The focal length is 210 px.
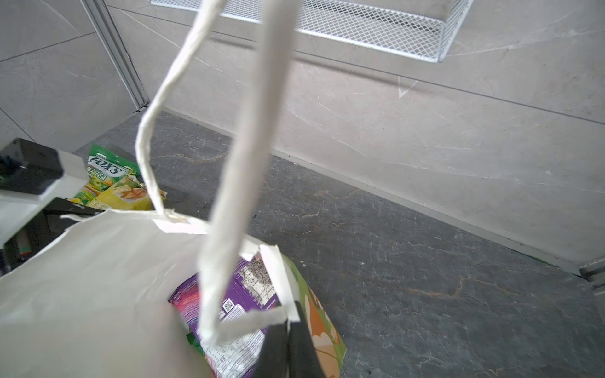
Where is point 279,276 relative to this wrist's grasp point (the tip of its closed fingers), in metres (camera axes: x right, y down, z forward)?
(-0.003, -0.013, 0.001)

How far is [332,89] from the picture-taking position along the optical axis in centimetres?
40.8

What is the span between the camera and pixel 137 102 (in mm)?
698

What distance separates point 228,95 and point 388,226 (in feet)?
1.561

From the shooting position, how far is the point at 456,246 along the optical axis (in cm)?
40.9

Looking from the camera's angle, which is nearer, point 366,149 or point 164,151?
point 366,149

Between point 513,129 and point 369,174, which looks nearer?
point 513,129

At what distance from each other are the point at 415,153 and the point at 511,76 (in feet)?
0.524

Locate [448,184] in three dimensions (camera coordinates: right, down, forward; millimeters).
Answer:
(320, -8, 424)

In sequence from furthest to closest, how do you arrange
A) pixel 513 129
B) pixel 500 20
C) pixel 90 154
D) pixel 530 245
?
pixel 90 154 → pixel 530 245 → pixel 513 129 → pixel 500 20

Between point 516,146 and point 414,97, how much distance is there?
17.1 centimetres

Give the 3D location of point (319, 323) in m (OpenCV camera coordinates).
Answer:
(0.018, 0.074, 0.124)

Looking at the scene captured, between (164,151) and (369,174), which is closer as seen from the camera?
(369,174)

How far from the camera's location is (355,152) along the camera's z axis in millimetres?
474

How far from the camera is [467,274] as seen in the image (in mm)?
378

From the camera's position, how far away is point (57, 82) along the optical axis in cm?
52.9

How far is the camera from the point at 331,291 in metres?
0.354

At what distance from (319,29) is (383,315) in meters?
0.394

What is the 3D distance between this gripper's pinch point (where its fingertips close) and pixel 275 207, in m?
0.359

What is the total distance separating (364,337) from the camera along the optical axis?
317 mm

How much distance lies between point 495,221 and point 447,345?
0.874 feet

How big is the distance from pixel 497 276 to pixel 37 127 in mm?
1052

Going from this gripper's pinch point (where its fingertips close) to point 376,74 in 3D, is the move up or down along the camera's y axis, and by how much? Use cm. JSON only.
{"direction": "up", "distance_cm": 23.2}

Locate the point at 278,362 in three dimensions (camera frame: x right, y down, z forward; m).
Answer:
(-0.003, 0.046, 0.060)

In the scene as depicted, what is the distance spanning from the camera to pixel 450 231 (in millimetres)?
428

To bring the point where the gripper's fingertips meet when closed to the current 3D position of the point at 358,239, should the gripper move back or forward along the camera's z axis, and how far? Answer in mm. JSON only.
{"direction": "forward", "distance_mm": 318}

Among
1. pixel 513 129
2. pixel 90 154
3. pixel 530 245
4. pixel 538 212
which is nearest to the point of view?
pixel 513 129
